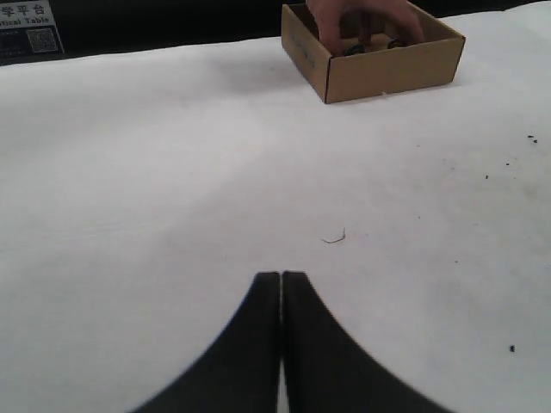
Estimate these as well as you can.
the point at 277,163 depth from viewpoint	359 millimeters
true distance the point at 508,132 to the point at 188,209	297 millimeters
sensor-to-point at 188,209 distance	317 millimeters
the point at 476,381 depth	221 millimeters
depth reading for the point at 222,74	480 millimeters
